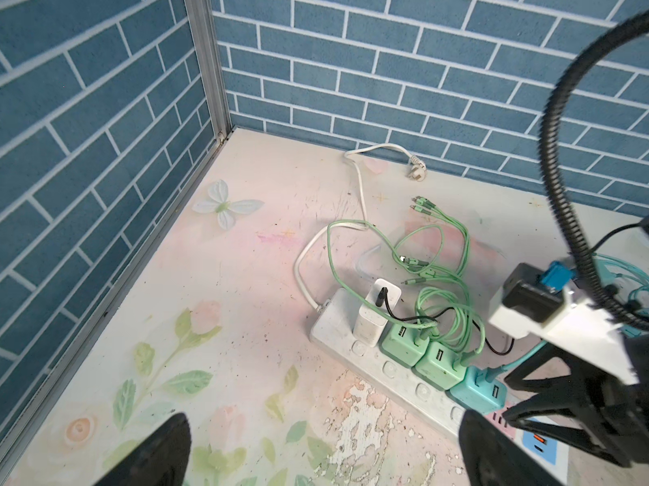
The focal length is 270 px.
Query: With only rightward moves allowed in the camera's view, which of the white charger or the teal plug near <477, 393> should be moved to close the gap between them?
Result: The white charger.
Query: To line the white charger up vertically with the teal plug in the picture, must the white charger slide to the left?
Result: No.
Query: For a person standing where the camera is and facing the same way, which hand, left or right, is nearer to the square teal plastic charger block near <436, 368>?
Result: Right.
